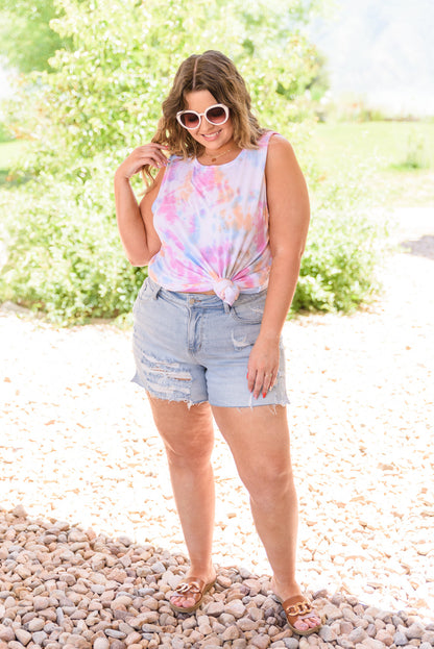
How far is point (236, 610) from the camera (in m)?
2.227
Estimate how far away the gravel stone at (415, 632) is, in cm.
212.3
